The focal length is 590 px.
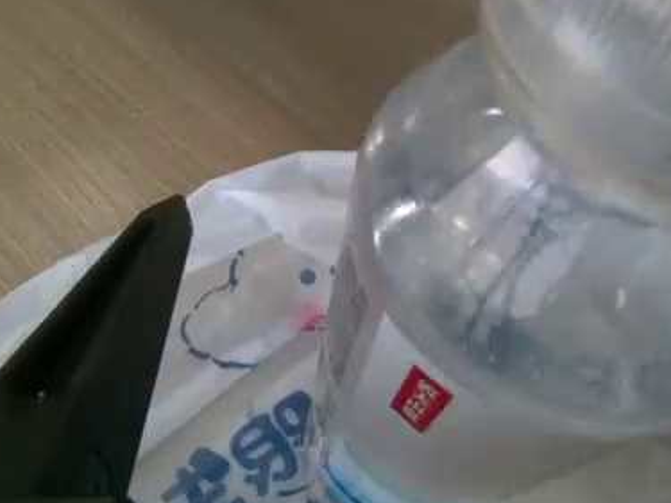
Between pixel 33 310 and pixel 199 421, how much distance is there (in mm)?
70

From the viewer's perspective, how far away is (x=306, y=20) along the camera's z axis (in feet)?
1.195

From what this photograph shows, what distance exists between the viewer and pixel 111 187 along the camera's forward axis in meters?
0.285

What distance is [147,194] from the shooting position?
284 millimetres

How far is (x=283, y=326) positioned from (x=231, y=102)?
5.79 inches

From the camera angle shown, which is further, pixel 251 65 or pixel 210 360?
pixel 251 65

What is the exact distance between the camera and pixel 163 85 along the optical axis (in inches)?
12.72

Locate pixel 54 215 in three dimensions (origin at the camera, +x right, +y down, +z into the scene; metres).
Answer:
(-0.128, -0.017, 0.274)

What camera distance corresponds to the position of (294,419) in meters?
0.224

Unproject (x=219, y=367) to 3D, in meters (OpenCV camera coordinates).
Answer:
(-0.044, 0.044, 0.227)

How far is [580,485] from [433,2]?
0.312 m

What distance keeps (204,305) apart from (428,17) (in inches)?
10.26

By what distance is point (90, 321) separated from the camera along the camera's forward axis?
3.48 inches

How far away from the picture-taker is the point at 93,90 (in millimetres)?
316

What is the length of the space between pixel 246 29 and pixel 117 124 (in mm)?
102

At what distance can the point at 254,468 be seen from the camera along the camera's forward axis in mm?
216

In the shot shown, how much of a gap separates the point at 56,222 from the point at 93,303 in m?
0.204

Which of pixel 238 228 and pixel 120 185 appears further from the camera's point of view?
pixel 120 185

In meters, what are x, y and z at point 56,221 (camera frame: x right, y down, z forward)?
(-0.126, -0.014, 0.272)

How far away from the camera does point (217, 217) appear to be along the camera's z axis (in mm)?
204
